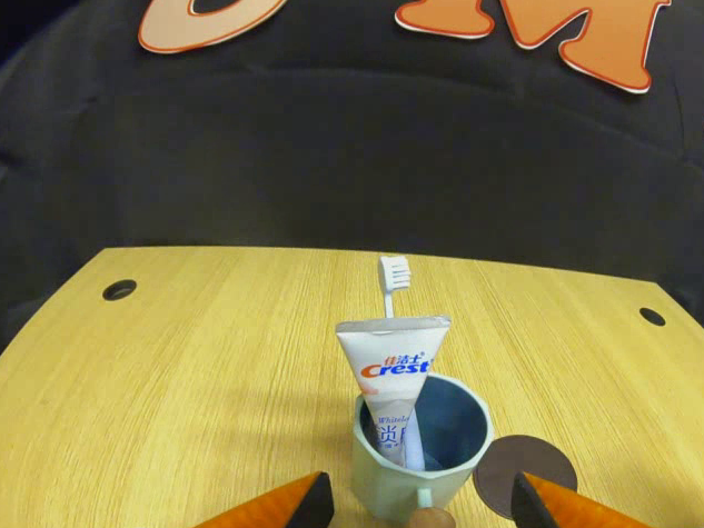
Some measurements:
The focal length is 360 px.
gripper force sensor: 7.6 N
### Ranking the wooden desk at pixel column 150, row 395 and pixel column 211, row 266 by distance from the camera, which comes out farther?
The farther one is pixel column 211, row 266.

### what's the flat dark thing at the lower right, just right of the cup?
A dark round coaster

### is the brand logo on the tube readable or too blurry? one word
Readable

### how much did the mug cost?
The photo can't tell me what the mug cost.

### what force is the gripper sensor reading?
7.6 N

